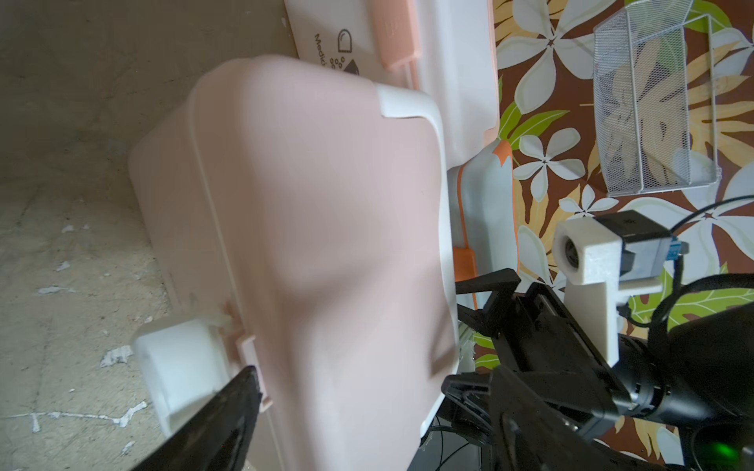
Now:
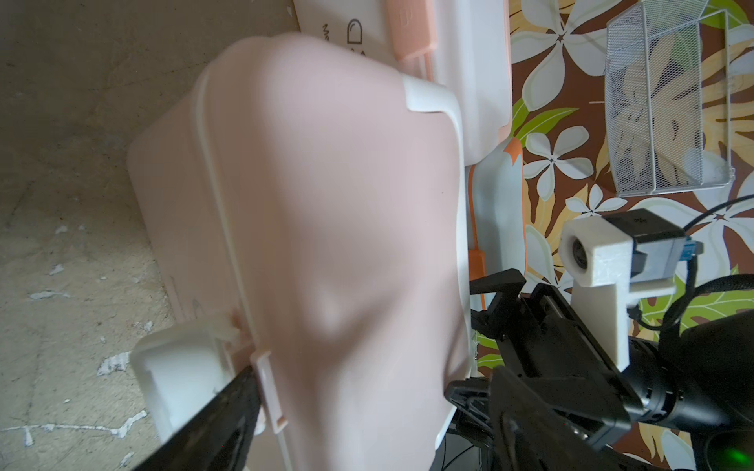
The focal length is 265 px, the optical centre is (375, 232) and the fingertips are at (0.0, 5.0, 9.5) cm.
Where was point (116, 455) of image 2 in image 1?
[117, 444]
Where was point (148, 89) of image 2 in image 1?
[149, 98]
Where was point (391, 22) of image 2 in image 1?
[378, 32]
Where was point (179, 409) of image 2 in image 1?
[177, 391]
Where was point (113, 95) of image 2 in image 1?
[116, 104]
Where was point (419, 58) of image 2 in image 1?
[404, 66]
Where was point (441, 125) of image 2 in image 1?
[420, 129]
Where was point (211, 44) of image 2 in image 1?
[208, 55]
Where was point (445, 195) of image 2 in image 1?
[426, 194]
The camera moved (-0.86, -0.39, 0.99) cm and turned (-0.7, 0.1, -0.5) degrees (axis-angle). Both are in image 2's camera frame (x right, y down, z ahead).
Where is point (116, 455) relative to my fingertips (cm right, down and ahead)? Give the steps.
Match in image 1: (117, 444)
Lens distortion: small
Without the rotation = (117, 444) rotated by (0.7, -0.1, 0.5) degrees = (117, 437)
Disparity in y = 437 − 455 = -18 px
Pixels from centre = 437 − 232 = 205 px
Depth = (focal length × move down − pixels from centre × move ahead) / disparity = (265 × (-0.39) − 205 × 0.99) / (-18) = (-103.35 − 202.95) / (-18) = -306.3 / (-18) = 17.0 cm
Right of the camera ≈ -16.7 cm
Down from the camera ≈ 13.5 cm
From the fingertips = (right, down, depth) − fingertips = (-16.7, 13.5, 17.0) − (0.0, 5.0, 9.5) = (-16.7, 8.5, 7.5) cm
Is that point where the fingertips would close? no
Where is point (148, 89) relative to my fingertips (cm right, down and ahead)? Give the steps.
Match in image 1: (149, 98)
Lens distortion: small
Without the rotation = (149, 98) rotated by (0.7, -0.1, 0.5) degrees = (148, 92)
Disparity in y = 92 − 89 = 3 px, too small to triangulate
Estimated depth ≈ 16.8 cm
Right of the camera ≈ -14.5 cm
Down from the camera ≈ -8.5 cm
From the fingertips = (right, down, depth) − fingertips = (-14.5, -8.5, 16.8) − (0.0, 5.0, 9.5) = (-14.5, -13.5, 7.3) cm
Is that point where the fingertips would close? no
